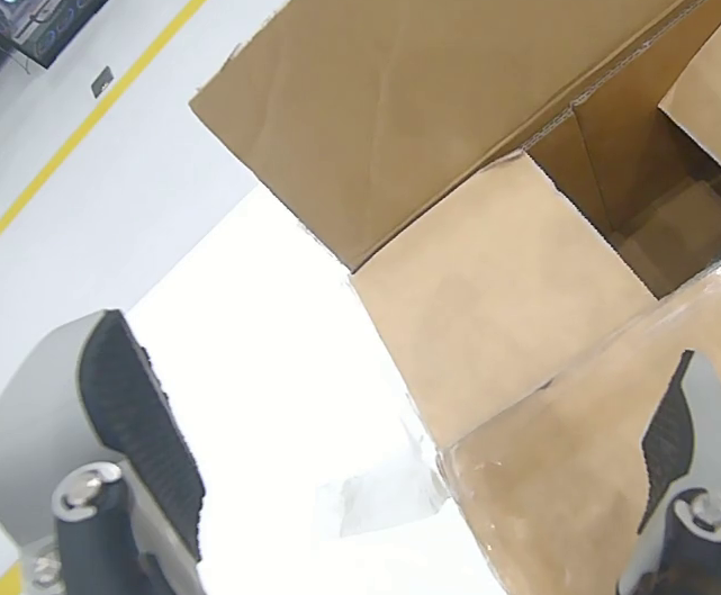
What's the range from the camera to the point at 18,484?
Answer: Roughly 3.4 in from the viewpoint.
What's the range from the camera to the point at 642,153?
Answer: Roughly 13.4 in from the viewpoint.
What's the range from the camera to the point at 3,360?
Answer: Roughly 78.8 in from the viewpoint.
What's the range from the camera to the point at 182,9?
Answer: Roughly 83.5 in from the viewpoint.
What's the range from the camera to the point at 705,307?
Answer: Roughly 7.9 in from the viewpoint.
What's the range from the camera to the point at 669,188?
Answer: Roughly 14.8 in from the viewpoint.
